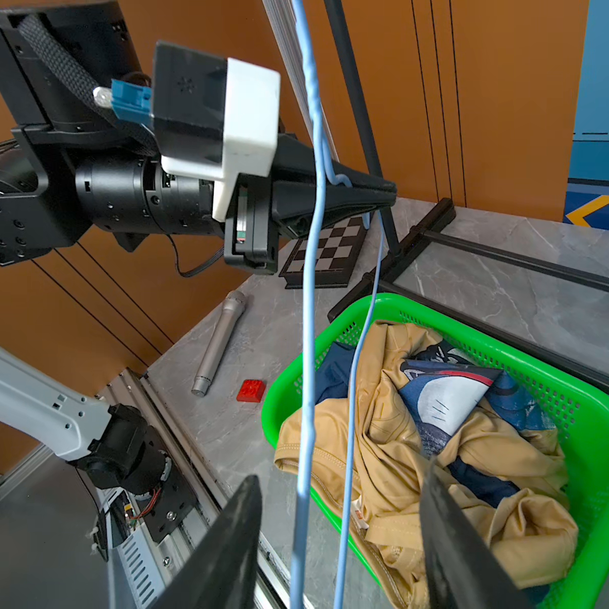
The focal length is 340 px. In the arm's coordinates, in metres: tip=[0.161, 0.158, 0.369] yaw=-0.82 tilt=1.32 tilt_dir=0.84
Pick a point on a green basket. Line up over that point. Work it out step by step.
Green basket: at (600, 436)
Going straight down, the gripper lands: below the picture
Gap right in the picture ≈ 0.174 m
Gap up in the picture ≈ 0.132 m
Picture right, in the arm's axes = (cos(yaw), sin(yaw)) = (cos(-0.82), sin(-0.82)) = (0.682, -0.731)
Picture up, in the arm's axes = (-sin(yaw), cos(yaw)) = (0.731, 0.682)
Move = gap right × picture right + gap up × picture up = 0.174 × (0.682, -0.731) + 0.132 × (0.731, 0.682) = (0.215, -0.037) m
Target = tip + move = (0.161, 0.158) + (0.215, -0.037) = (0.376, 0.121) m
Length of the move = √(0.215² + (-0.037)²) = 0.218 m
Lined up already (within 0.02 m)? 0.218 ≥ 0.02, so no
